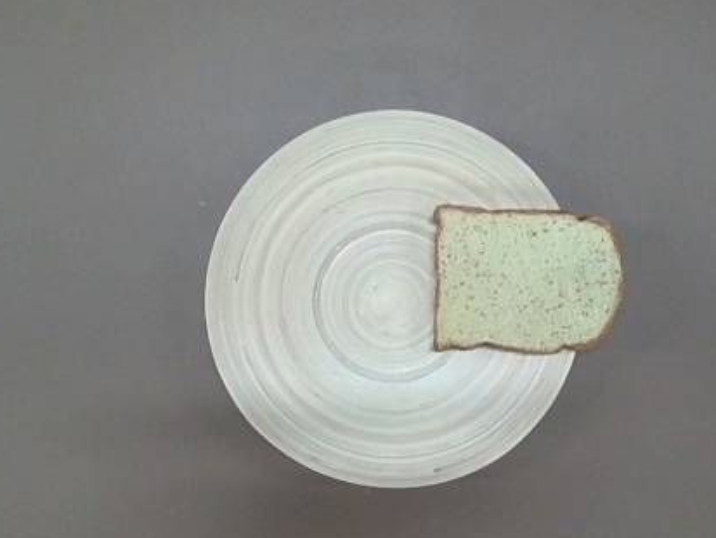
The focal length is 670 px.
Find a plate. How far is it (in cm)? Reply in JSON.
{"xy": [319, 275], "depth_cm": 55.3}
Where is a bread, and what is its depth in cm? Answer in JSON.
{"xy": [527, 278], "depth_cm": 51.3}
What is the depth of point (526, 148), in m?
0.55
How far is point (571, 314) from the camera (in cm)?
50.9
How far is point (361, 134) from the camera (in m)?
0.52
